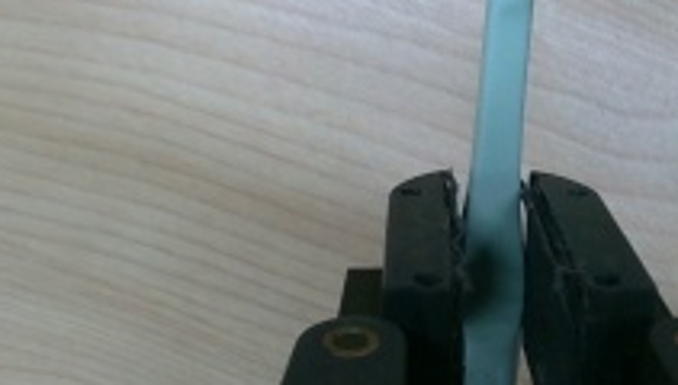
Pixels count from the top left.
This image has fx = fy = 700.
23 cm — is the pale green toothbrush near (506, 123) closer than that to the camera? yes
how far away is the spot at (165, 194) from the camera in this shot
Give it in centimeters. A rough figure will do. Depth: 19 cm.
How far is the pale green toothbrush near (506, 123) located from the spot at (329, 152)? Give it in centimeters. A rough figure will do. I'd say 8 cm.
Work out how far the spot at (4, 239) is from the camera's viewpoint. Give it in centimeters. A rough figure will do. Somewhere near 20 cm.
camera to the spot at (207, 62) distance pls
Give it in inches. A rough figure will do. About 7 in.
